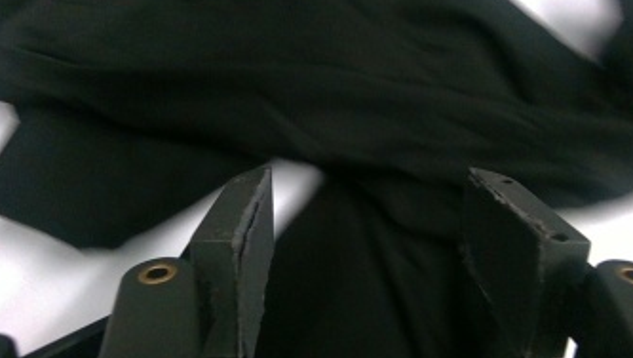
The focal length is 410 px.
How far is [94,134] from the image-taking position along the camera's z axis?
17.8 cm

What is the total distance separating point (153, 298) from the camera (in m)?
0.063

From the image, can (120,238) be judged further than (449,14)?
No

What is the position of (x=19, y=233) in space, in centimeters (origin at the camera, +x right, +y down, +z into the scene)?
(-10.2, 1.9, 14.6)

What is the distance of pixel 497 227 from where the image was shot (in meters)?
0.088

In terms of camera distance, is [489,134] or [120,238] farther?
[489,134]

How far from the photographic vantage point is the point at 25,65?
6.87 inches

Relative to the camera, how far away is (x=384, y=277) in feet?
0.605

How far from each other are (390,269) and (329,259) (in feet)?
0.091

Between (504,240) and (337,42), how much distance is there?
0.153 meters

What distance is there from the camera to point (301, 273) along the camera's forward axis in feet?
0.594

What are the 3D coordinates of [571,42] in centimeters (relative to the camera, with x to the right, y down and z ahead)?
(16.2, -8.6, 25.3)

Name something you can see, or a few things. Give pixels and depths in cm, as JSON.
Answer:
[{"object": "dark cloth", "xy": [329, 88], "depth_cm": 19.7}]

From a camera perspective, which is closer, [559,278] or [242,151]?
[559,278]

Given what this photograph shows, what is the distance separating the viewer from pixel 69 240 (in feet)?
0.481

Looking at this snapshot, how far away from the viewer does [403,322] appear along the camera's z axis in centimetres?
17.7

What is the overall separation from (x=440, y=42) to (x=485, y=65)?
2.9 centimetres

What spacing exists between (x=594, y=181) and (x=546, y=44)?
88 mm
